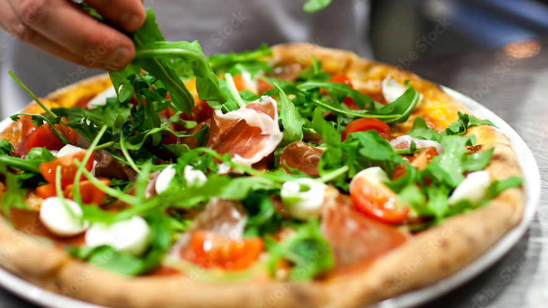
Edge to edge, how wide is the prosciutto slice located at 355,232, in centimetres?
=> 4.0
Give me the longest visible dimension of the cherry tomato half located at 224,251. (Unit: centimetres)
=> 3.4
